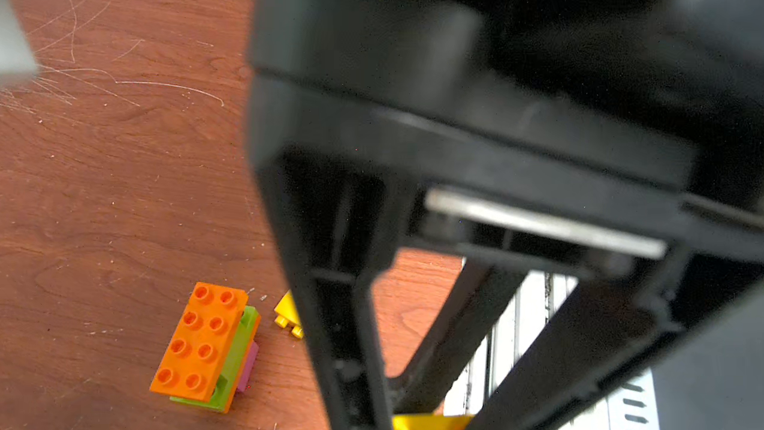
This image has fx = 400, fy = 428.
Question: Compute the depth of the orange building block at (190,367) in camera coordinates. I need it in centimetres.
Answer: 23.7

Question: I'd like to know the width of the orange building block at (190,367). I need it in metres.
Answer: 0.034

